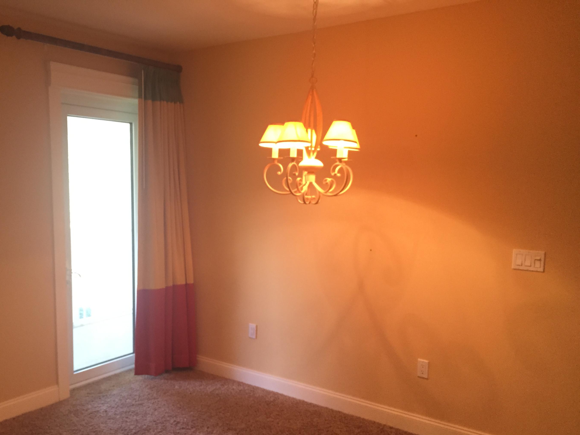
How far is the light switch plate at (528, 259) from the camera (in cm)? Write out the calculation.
Opposite edges: (512, 258), (544, 261)
True span ≈ 18.1 cm
Apparent span = √((544 − 512)² + (261 − 258)²) = 32 px
Focal length ≈ 540 px
Depth = focal length × true span / apparent span = 540 × 18.1 / 32 = 305.4 cm
